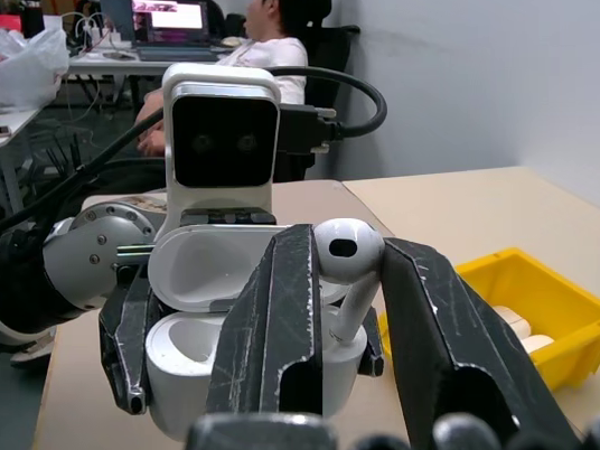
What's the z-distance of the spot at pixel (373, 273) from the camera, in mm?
98 millimetres

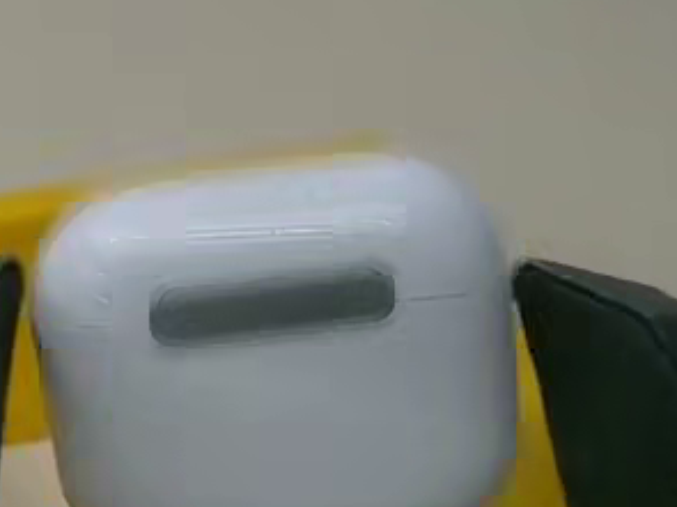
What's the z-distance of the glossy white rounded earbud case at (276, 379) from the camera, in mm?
90 millimetres

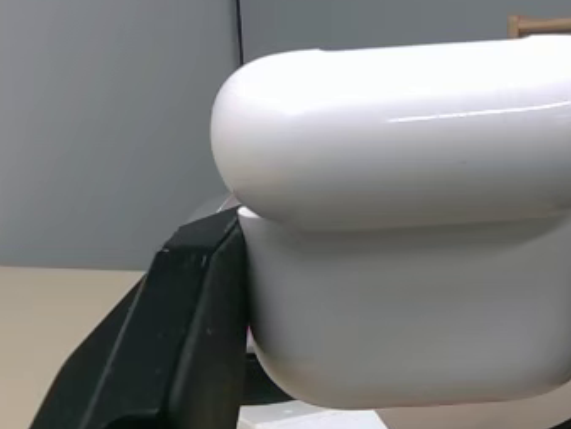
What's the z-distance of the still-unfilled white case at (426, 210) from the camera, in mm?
77 millimetres

